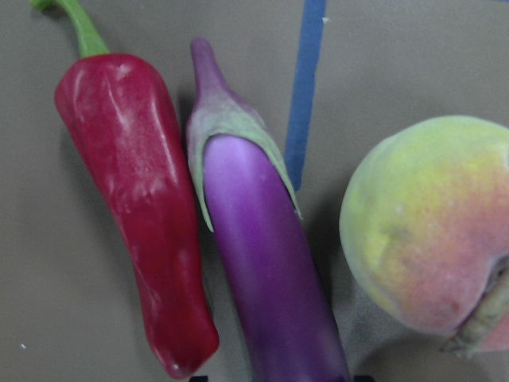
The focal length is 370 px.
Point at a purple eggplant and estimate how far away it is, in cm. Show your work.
Location: (246, 195)
Endpoints: (210, 229), (296, 202)
Span in pixels = √((296 − 210)² + (229 − 202)²) = 90 px
Real span ≈ 3.6 cm
Distance = focal length × real span / span in pixels = 370 × 3.6 / 90 = 14.8 cm
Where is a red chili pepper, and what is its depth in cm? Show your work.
Location: (112, 99)
Endpoints: (100, 191), (185, 158)
Span in pixels = √((185 − 100)² + (191 − 158)²) = 91 px
Real span ≈ 3.4 cm
Distance = focal length × real span / span in pixels = 370 × 3.4 / 91 = 13.8 cm
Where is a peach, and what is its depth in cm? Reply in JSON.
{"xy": [425, 216], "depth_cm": 10.8}
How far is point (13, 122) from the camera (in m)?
0.171
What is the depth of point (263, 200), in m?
0.136
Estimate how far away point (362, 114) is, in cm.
16.7
